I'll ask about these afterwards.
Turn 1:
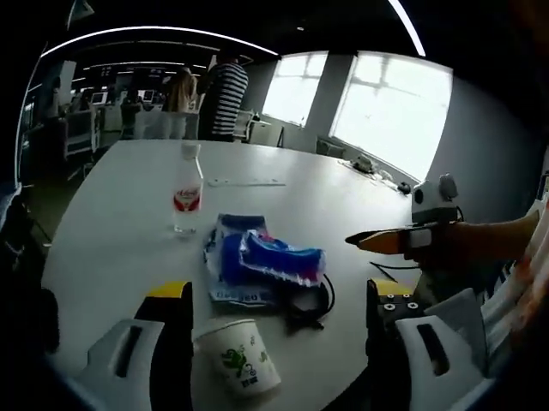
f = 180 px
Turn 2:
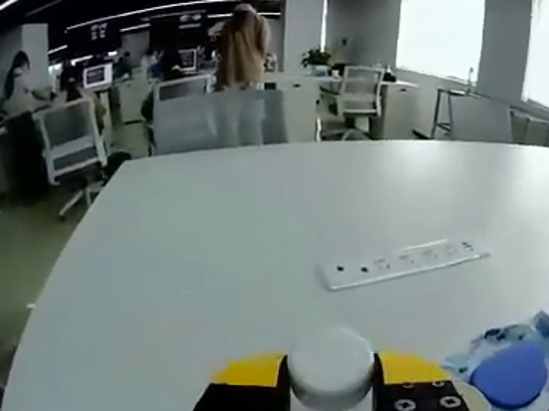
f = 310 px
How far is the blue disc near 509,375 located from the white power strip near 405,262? about 8.9 in
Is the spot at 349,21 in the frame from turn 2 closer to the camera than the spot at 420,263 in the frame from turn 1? no
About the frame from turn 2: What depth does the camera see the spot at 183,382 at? about 10.3 in
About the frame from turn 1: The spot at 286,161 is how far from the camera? about 39.6 in
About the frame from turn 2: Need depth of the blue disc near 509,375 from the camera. about 8.2 in
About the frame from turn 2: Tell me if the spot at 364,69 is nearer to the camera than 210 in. yes
